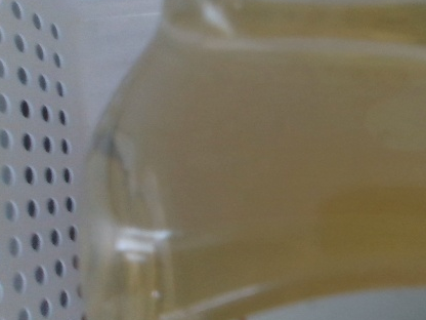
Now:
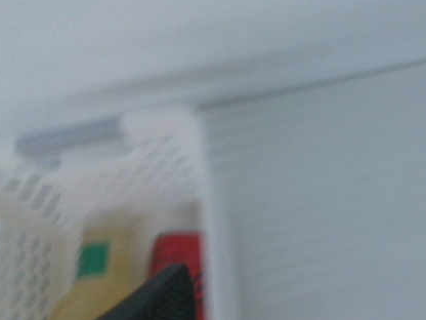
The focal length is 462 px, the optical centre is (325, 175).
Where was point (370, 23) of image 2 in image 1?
out of view
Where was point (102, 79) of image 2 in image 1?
out of view
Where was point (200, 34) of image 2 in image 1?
out of view
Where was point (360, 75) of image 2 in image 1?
out of view
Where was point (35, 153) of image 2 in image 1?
out of view
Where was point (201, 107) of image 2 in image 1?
out of view
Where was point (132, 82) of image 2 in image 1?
out of view
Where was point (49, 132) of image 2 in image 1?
out of view
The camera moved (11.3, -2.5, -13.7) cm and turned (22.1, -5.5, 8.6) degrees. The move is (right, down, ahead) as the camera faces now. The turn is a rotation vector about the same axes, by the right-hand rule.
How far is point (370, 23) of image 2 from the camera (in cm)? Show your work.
In image 1: out of view, so can't triangulate
Estimated depth ≈ 43.9 cm
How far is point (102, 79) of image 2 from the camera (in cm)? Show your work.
In image 1: out of view, so can't triangulate
Estimated depth ≈ 43.6 cm
